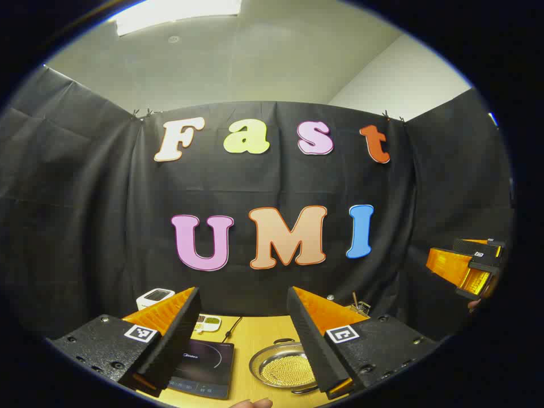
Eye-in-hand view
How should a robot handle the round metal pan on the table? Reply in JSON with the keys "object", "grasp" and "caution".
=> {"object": "round metal pan", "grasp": "Grip it firmly by a handle or the rim and keep it level while lifting.", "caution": "Check that it is not hot, and avoid tipping it or knocking the nearby cooktop."}
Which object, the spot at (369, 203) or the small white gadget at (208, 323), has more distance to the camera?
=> the spot at (369, 203)
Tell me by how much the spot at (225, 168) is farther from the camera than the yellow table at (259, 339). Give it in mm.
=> 260 mm
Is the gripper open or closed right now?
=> The gripper is open, with a clear gap between its two fingers.
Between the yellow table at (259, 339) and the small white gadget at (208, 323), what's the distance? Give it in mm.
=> 254 mm
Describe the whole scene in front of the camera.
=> A wide-angle view shows a gripper's two orange and black fingers reaching over a yellowish table that holds a black cooktop, a round metal pan and a few smaller items. Behind the table hangs a black cloth with large colorful letters spelling "Fast UMI". Part of another orange and black device is visible at the right.
